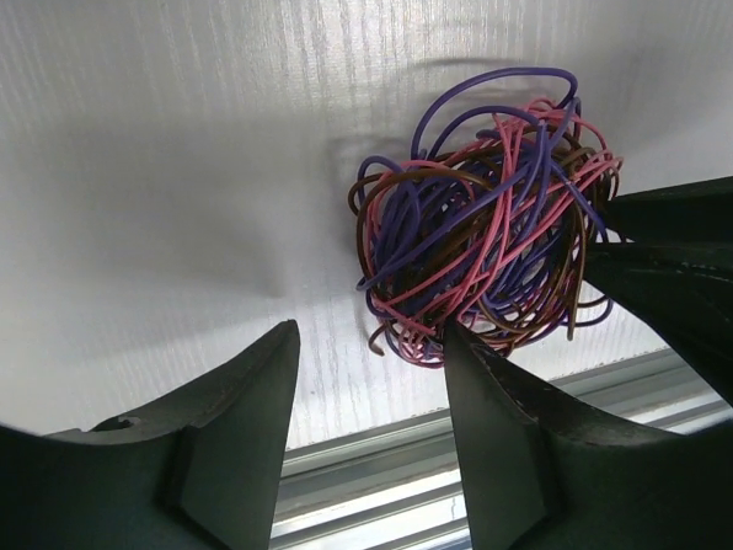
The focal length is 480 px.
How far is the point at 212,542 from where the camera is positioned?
7.4 centimetres

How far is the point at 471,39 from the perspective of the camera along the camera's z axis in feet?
0.451

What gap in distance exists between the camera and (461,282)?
0.133 m

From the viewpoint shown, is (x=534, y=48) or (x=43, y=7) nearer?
(x=43, y=7)

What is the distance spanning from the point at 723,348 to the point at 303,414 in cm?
13.7

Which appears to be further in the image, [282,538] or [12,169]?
[282,538]

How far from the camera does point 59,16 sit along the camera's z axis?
10.9 cm

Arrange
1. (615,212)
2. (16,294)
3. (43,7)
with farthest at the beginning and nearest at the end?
(615,212) > (16,294) > (43,7)

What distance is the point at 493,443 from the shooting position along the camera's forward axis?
0.086m

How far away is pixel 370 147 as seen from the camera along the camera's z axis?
0.471 feet

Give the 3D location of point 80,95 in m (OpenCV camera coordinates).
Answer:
(-0.069, -0.044, 0.117)

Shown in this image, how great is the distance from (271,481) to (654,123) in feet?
0.559

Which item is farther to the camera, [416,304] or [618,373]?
[618,373]

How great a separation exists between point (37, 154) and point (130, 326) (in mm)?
54

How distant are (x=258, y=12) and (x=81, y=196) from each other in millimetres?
66

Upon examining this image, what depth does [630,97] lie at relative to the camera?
161 mm

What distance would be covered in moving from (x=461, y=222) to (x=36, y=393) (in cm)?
13.9

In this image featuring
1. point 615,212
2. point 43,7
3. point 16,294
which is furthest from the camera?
point 615,212

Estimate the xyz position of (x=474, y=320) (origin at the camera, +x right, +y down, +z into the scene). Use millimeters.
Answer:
(36, 15, 161)

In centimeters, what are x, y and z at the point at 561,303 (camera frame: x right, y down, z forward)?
(6.5, 0.9, 16.0)

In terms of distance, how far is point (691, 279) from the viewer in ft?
0.399

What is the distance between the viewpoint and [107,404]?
158mm

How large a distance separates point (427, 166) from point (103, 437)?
98 mm
